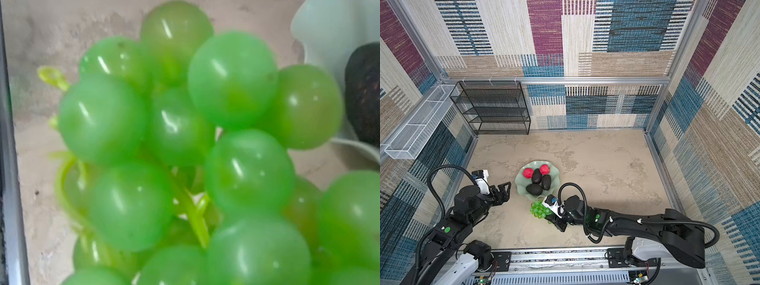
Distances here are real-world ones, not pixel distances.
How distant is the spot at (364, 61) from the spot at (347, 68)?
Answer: 0.6 inches
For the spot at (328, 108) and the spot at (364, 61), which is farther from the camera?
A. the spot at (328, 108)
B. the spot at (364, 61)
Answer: B
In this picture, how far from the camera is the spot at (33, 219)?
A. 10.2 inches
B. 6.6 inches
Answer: A
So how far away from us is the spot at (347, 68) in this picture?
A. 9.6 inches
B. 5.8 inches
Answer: A
